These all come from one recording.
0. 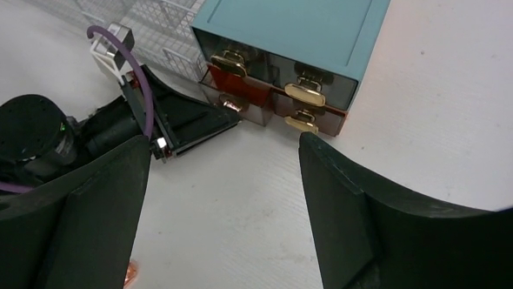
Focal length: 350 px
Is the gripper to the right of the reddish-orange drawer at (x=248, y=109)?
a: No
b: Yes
a
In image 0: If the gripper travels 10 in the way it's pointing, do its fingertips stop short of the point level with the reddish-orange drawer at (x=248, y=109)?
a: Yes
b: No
b
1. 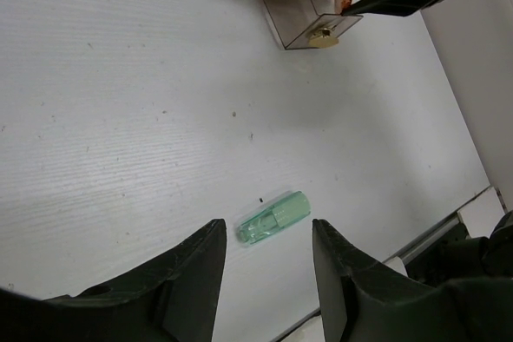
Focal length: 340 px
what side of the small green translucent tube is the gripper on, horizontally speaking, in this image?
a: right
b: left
b
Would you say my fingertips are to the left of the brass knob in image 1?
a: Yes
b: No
a
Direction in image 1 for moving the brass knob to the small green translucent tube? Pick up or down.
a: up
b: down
b
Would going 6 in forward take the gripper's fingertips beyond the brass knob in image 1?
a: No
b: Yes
a
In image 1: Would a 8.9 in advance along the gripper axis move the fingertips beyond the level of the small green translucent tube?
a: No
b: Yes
b
